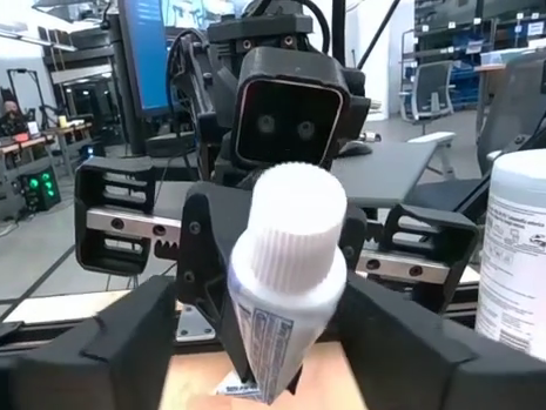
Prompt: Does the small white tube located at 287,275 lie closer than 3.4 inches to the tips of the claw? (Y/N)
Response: Y

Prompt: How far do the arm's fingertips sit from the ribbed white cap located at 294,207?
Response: 46 millimetres

